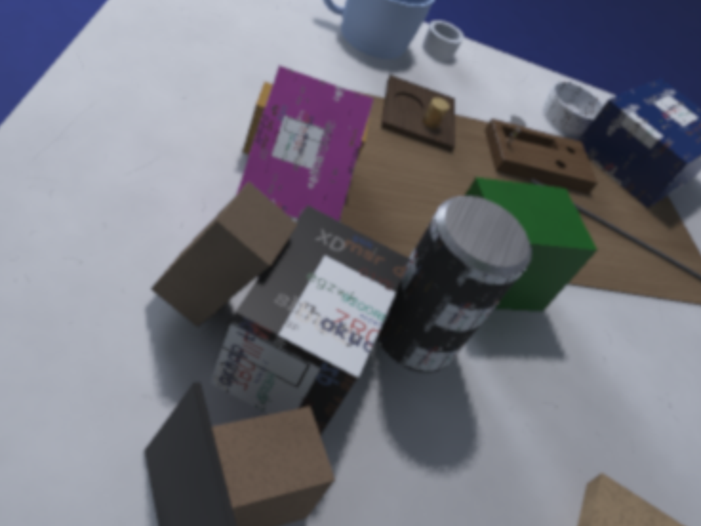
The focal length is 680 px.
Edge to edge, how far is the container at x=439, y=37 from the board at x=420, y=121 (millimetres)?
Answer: 85
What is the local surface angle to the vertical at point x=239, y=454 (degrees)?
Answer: 90
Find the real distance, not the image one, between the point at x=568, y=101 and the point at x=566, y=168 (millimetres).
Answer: 163
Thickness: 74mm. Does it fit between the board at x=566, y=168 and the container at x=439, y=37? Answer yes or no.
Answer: yes
